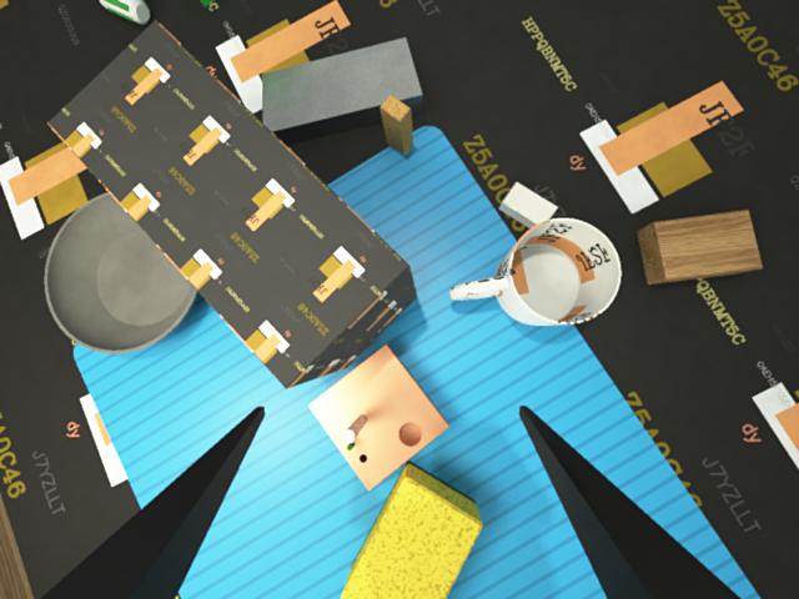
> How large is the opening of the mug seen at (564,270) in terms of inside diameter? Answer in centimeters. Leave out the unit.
7.0
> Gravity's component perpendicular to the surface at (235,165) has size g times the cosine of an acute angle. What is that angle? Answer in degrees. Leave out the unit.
0
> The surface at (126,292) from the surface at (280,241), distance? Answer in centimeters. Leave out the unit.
24.4
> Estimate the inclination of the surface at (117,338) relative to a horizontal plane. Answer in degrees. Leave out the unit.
45
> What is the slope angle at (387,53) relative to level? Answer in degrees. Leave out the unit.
16
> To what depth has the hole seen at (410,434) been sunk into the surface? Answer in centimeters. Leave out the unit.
1.6
